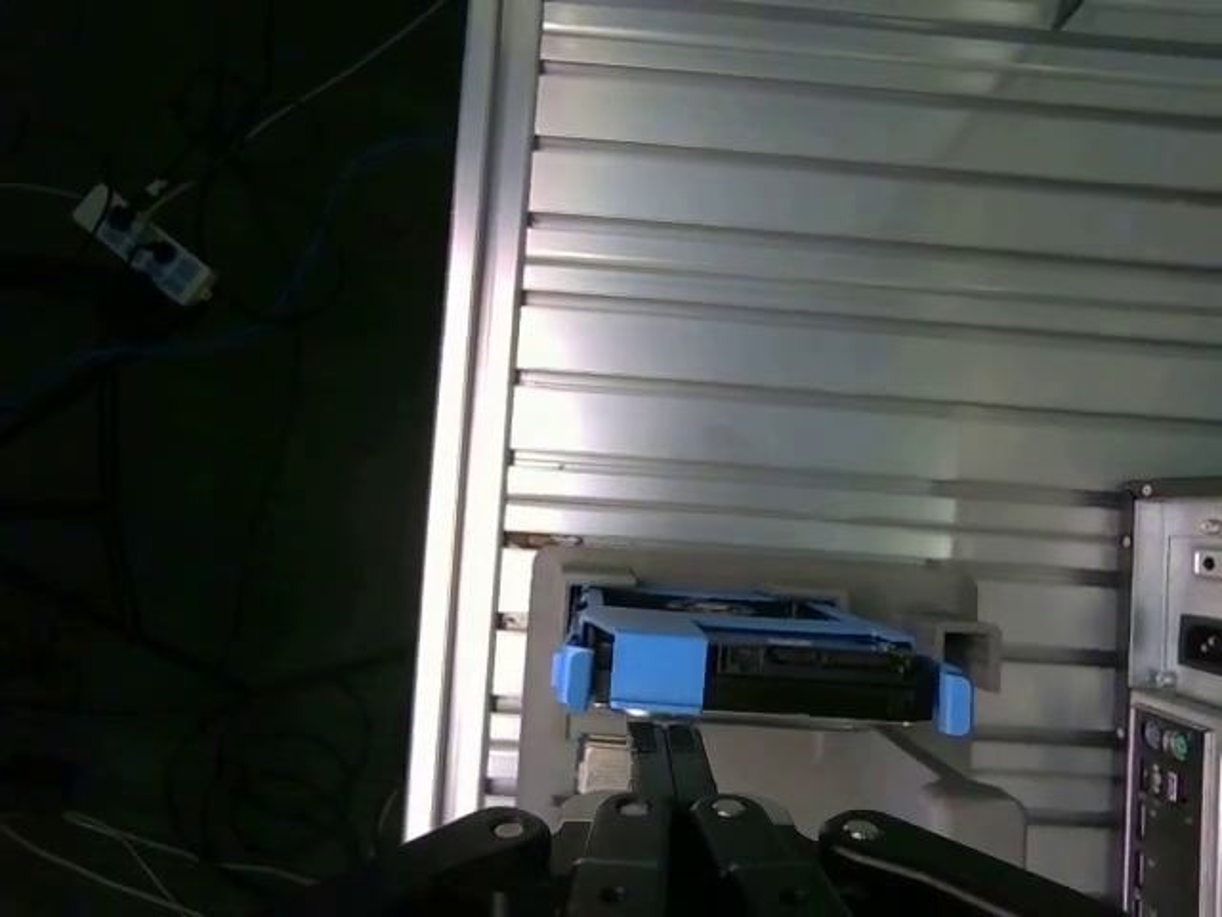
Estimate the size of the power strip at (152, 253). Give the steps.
True size ≈ 24.0 cm
Edges: (85, 199), (207, 297)
Apparent size = √((207 − 85)² + (297 − 199)²) = 156 px
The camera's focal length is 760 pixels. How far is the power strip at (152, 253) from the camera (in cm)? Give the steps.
Distance = focal length × true size ÷ apparent size = 760 × 24.0 ÷ 156 = 116.9 cm
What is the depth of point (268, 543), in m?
1.17
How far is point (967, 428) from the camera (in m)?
0.38
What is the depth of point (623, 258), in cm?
37.6
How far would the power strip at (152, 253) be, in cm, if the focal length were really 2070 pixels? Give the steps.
Distance = focal length × true size ÷ apparent size = 2070 × 24.0 ÷ 156 = 318.5 cm
